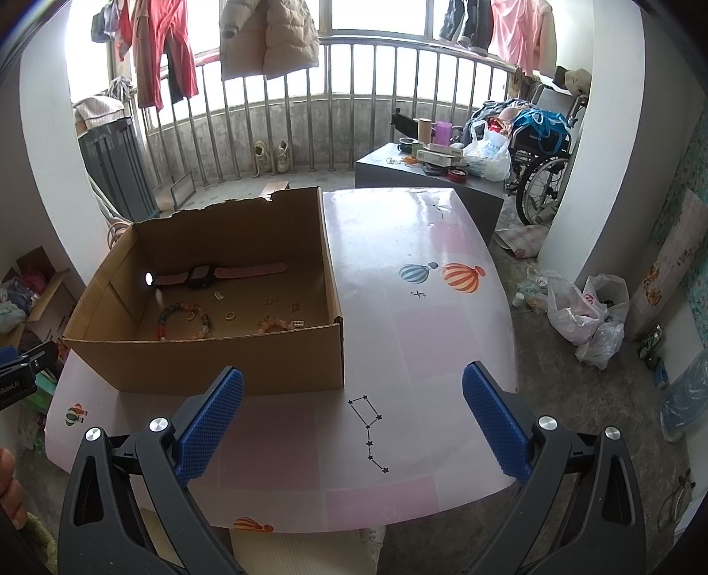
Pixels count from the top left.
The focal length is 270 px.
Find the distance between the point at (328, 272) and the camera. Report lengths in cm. 22.8 centimetres.
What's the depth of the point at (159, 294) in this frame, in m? Estimated at 0.352 metres.
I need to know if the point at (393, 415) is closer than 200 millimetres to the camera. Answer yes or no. no
